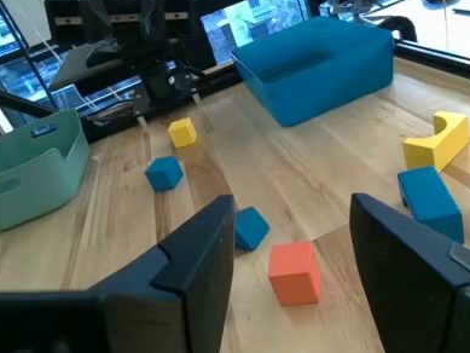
Q: i need the depth for the orange cube near (x=294, y=267)
Give it in mm. Number only.
A: 265
Q: Test: the orange cube near (x=294, y=267) width greater than 20 millimetres? Yes or no?
A: Yes.
Q: the depth at the blue block near (x=250, y=224) in mm? Number only.
A: 342
Q: From the camera, how far is the small blue cube near (x=164, y=172) in mm? Number only.
A: 458
